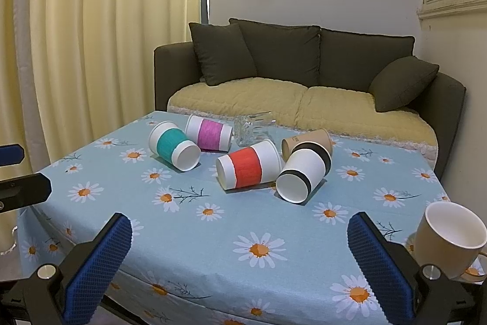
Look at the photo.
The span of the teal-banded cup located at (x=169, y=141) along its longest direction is 4 in.
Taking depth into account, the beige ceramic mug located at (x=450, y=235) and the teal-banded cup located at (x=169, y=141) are 18 in apart.
